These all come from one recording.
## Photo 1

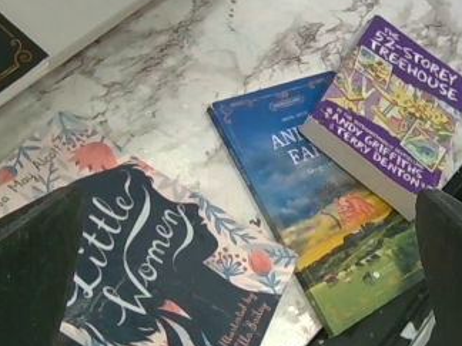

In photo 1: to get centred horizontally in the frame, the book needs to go left.
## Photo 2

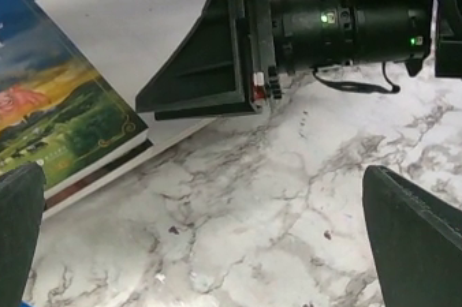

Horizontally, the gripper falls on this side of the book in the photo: right
